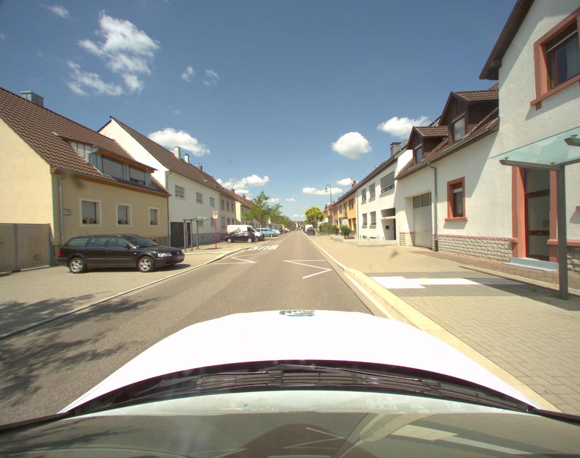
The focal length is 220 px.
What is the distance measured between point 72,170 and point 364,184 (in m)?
24.4

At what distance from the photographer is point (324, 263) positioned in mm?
9646

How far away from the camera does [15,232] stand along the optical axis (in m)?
9.30

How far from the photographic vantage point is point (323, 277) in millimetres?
6892

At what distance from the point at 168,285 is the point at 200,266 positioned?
3.48 metres

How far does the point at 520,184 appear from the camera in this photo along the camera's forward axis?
7278 millimetres

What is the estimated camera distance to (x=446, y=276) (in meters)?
5.93

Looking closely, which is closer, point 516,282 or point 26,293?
point 516,282

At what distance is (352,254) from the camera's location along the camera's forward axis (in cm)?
1198

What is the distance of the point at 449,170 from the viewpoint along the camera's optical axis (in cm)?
1065

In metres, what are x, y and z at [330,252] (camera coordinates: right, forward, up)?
(2.28, 13.53, -1.55)

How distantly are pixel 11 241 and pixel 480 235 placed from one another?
19569mm

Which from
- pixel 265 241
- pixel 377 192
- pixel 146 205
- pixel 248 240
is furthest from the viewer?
pixel 265 241

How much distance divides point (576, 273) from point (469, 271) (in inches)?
90.5

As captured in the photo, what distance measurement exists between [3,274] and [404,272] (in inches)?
618

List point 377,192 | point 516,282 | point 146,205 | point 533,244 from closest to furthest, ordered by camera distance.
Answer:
1. point 516,282
2. point 533,244
3. point 146,205
4. point 377,192

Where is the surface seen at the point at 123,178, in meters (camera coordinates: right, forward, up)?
(-12.25, 15.61, 3.48)

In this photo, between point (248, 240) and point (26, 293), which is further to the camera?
point (248, 240)

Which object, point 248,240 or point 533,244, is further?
point 248,240

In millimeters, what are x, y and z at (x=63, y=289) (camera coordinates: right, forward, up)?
(-6562, 6188, -1729)

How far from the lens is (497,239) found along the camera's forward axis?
316 inches

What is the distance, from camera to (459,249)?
1005cm

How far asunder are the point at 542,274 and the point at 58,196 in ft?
63.7
